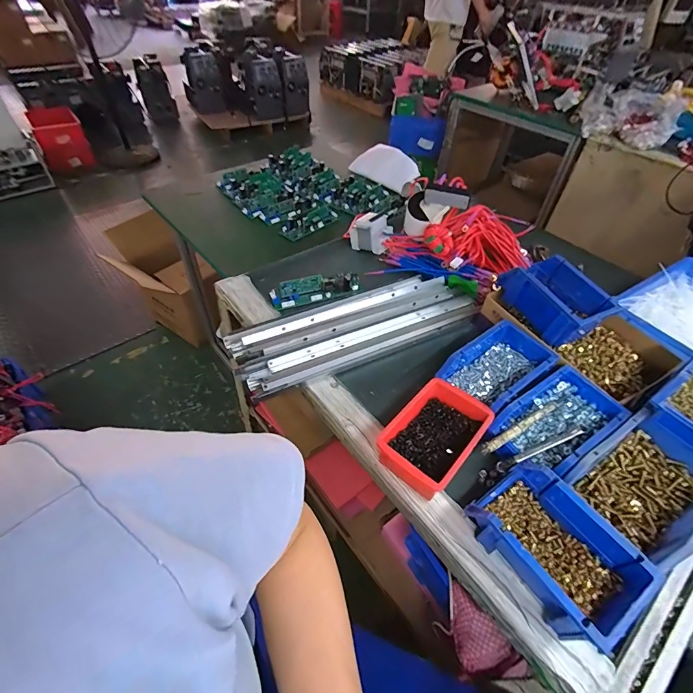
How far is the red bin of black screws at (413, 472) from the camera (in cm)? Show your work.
Opposite edges: (465, 393), (398, 478)
Real size: about 14.7 cm
Size in the image = sqrt((465 - 398)^2 + (478 - 393)^2) = 108 px
Focal length: about 370 px
Depth = focal length * real size / size in the image = 370 * 14.7 / 108 = 50.4 cm
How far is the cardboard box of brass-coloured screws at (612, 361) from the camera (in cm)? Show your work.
Opposite edges: (556, 347), (636, 407)
Real size: about 16.0 cm
Size in the image = sqrt((636 - 556)^2 + (407 - 347)^2) = 100 px
Depth = focal length * real size / size in the image = 370 * 16.0 / 100 = 59.2 cm
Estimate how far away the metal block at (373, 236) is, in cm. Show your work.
Opposite edges: (348, 233), (393, 233)
Real size: about 9.7 cm
Size in the image = 393 - 348 = 45 px
Depth = focal length * real size / size in the image = 370 * 9.7 / 45 = 79.8 cm
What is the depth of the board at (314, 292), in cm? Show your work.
Opposite edges: (270, 300), (358, 279)
Real size: about 17.4 cm
Size in the image = sqrt((358 - 270)^2 + (300 - 279)^2) = 90 px
Depth = focal length * real size / size in the image = 370 * 17.4 / 90 = 71.5 cm
